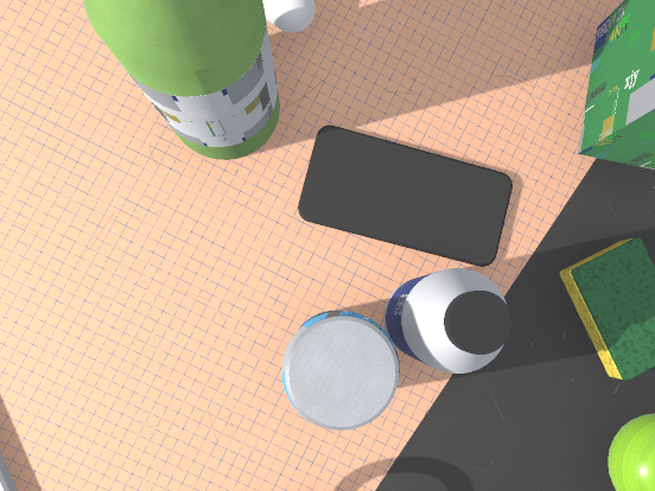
The distance between the lens and the bulb seen at (x=288, y=6) is 48.9 cm.
The distance between the lens and the phone seen at (x=405, y=196) is 50.3 cm.
The distance between the lens and the spot at (x=357, y=234) is 50.3 cm.
The distance between the lens and the spot at (x=406, y=88) is 51.8 cm.
The distance between the lens and the bottle seen at (x=446, y=319) is 33.5 cm.
